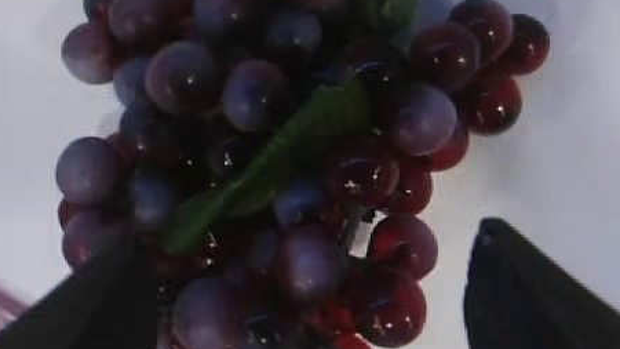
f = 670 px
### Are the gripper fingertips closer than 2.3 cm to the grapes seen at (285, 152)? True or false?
false

